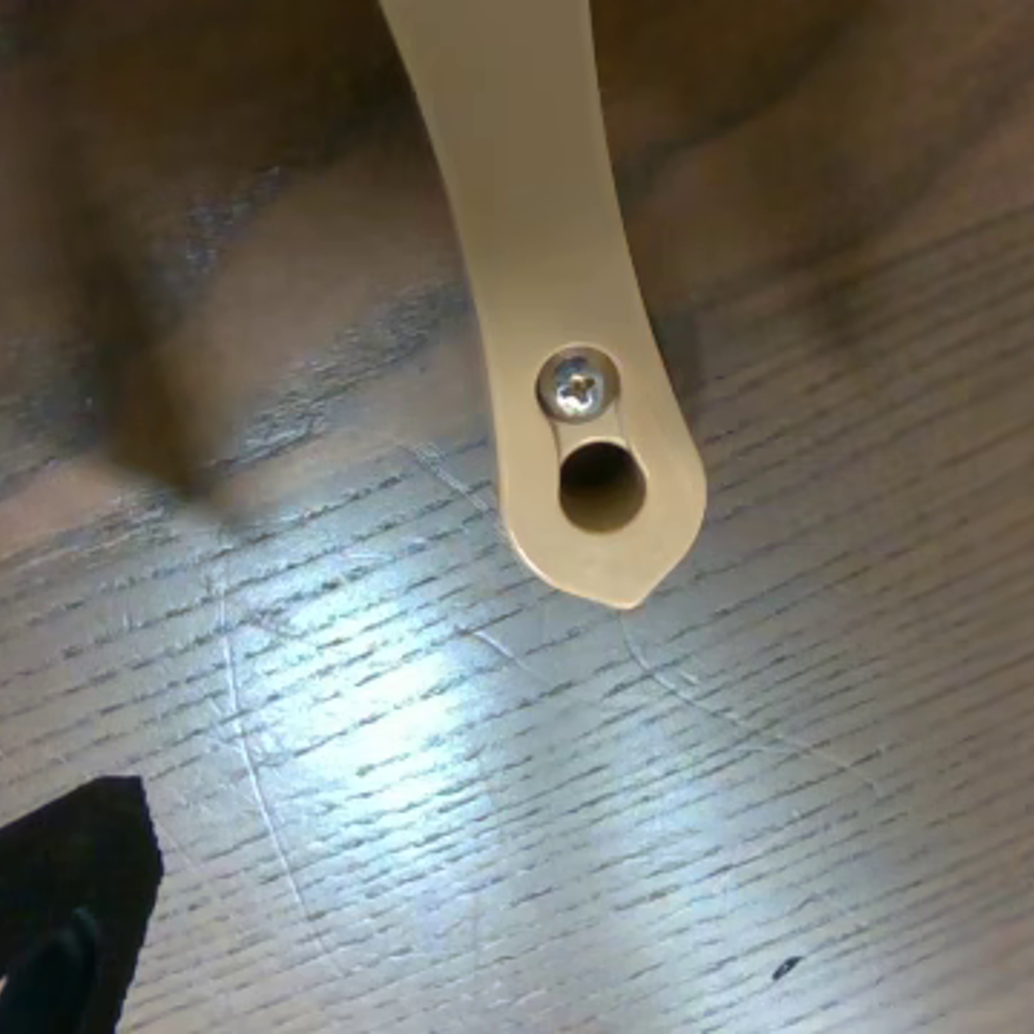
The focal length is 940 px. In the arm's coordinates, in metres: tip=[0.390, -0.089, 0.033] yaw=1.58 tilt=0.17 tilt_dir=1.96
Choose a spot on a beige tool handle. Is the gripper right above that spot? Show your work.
Beige tool handle: at (604, 489)
Going straight down, the gripper lands at: (544, 645)
Error right in the image ≈ 0.006 m
Error up in the image ≈ 0.028 m
Image right, in the arm's axes = (cos(yaw), sin(yaw)) = (cos(1.58), sin(1.58)) = (-0.009, 1.000)
Image up, in the arm's axes = (-sin(yaw), cos(yaw)) = (-1.000, -0.009)
Move = error right × image right + error up × image up = 0.006 × (-0.009, 1.000) + 0.028 × (-1.000, -0.009) = (-0.028, 0.006) m
Target = tip + move = (0.390, -0.089) + (-0.028, 0.006) = (0.362, -0.083) m
Length of the move = √((-0.028)² + 0.006²) = 0.029 m
Lined up (within 0.02 m)? 0.029 ≥ 0.02, so no
